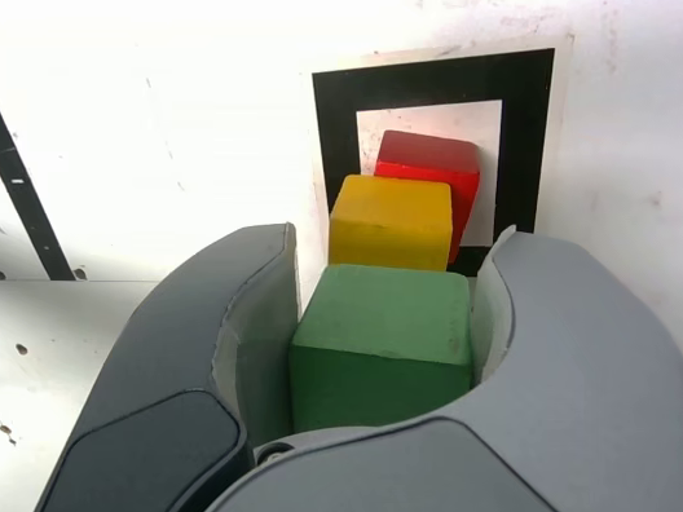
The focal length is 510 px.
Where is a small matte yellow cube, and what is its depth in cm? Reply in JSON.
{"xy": [390, 223], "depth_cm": 16.4}
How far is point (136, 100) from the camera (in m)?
0.246
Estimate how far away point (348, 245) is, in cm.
16.9
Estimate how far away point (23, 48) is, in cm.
24.4
